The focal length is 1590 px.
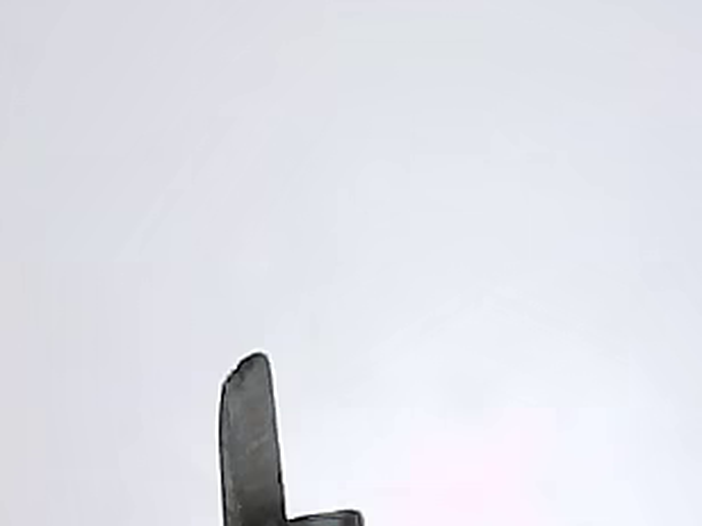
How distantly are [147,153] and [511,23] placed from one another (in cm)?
8.2

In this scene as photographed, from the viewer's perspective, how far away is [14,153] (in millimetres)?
331

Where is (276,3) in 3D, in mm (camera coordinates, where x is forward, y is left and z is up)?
(340, 17, 57)

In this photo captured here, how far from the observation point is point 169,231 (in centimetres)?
31.9

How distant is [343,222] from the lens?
316 mm

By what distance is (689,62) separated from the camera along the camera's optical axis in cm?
32.3

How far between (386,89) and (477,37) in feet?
0.075

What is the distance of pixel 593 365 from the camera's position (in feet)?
0.973

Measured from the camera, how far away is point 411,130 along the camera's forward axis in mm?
323

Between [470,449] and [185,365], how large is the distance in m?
0.058

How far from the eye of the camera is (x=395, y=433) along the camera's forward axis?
11.63 inches

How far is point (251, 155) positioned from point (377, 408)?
6.2cm

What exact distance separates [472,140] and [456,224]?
19 mm

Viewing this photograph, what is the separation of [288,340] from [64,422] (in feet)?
0.156

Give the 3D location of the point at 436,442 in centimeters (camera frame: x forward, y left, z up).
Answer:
(29.4, -1.6, -3.4)

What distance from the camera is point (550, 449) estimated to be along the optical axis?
290 millimetres

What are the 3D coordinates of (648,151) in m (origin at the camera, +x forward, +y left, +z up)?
(0.315, -0.060, 0.023)

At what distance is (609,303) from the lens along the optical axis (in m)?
0.302
